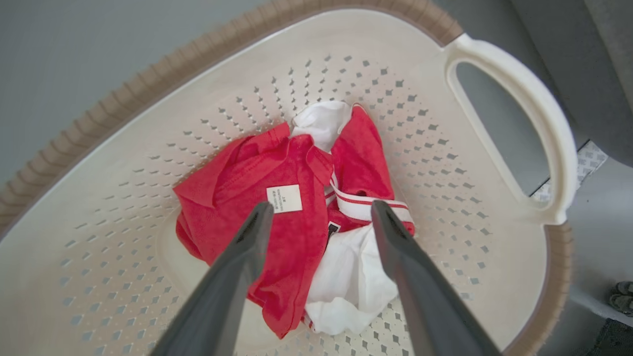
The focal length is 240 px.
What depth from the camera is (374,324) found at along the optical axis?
21.8 cm

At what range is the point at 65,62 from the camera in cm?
21.8

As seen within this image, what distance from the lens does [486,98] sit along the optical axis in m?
0.261

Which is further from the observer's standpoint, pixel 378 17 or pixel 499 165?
pixel 499 165

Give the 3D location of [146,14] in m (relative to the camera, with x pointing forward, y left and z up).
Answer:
(0.223, 0.158, 0.148)

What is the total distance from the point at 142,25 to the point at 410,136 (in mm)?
261

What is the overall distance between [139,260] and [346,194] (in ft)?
0.556

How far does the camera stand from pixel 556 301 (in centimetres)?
13.2

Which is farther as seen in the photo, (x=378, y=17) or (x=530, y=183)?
(x=530, y=183)

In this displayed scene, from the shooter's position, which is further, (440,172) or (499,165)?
(440,172)

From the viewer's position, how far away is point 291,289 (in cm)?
20.4

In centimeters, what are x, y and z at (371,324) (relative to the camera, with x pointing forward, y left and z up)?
(22.0, -5.2, -14.0)

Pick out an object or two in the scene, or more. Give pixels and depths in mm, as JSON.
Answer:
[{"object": "clothing", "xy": [297, 163], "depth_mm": 199}, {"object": "basket", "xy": [444, 149], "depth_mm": 161}]

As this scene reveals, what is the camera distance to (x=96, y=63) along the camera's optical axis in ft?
0.725

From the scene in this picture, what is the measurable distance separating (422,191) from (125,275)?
23.8cm

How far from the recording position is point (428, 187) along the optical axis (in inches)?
7.91

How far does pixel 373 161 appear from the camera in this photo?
201mm

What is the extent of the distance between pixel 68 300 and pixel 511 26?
440 mm
